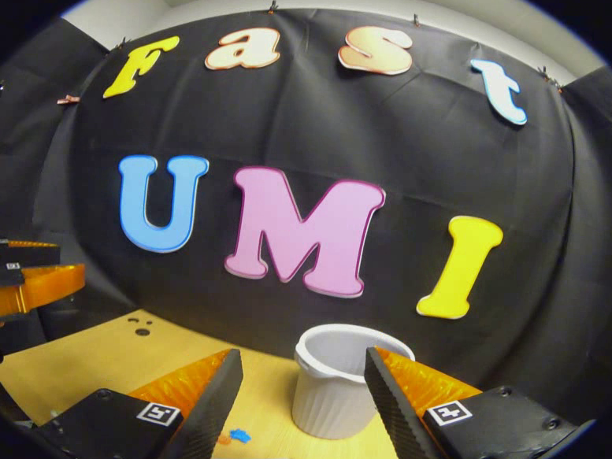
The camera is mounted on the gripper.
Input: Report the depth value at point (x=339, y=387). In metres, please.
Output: 0.321 m
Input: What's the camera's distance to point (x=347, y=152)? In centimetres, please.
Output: 54.3 cm
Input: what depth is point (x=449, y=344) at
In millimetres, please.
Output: 553 mm
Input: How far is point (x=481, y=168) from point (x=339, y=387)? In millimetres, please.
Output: 615 mm
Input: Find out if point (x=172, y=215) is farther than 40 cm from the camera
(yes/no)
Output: Yes
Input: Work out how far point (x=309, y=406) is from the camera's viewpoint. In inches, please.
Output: 13.9 in
